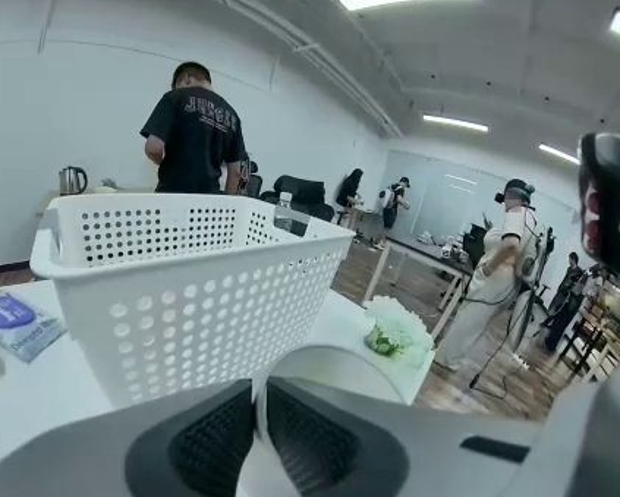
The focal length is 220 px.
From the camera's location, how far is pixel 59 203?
169 millimetres

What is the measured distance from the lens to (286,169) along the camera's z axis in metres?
3.449

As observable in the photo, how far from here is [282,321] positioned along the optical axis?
0.850 ft

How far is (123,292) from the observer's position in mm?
90

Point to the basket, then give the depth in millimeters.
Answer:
[185, 304], 129 millimeters

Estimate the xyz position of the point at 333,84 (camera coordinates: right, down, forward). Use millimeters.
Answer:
(538, -2966, 3660)

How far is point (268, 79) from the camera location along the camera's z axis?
2.659 m

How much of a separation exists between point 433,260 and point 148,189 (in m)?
2.647

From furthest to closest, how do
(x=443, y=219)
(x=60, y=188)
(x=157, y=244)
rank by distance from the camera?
(x=443, y=219), (x=60, y=188), (x=157, y=244)

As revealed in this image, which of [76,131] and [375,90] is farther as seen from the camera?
[375,90]

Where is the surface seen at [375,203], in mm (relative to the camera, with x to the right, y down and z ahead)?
(1852, -1269, 6276)

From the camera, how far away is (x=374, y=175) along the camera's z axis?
5.905 meters

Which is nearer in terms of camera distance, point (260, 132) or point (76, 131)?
point (76, 131)

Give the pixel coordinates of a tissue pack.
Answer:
(10,320)

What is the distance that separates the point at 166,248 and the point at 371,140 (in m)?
5.855

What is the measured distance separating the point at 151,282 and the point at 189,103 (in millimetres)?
1079

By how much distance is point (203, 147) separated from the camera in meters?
0.926

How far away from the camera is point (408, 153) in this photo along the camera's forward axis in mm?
5493

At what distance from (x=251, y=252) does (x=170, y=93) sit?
1.116m
